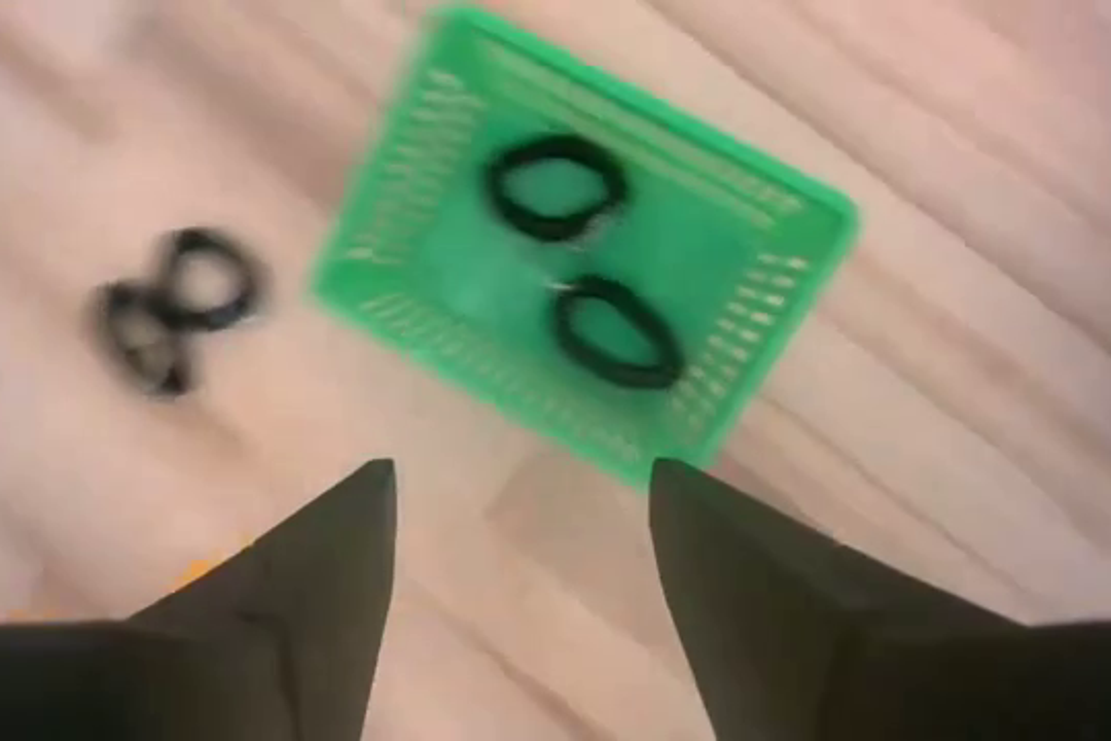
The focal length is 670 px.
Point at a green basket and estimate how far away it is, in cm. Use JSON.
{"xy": [729, 340], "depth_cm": 25.0}
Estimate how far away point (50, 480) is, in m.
0.35
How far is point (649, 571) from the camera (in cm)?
29.1
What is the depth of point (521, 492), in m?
0.30
